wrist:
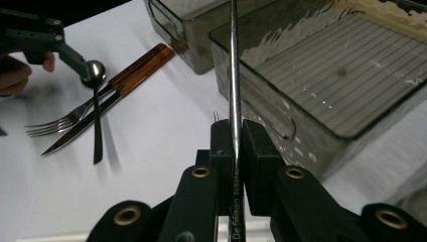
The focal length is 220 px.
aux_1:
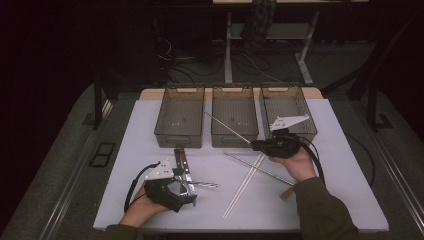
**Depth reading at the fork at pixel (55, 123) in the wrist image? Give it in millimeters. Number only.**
263

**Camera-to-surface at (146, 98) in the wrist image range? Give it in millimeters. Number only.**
276

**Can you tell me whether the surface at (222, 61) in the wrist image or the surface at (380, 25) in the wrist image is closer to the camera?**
surface at (222, 61) in the wrist image

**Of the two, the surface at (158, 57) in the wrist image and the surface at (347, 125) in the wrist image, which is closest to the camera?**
surface at (347, 125) in the wrist image

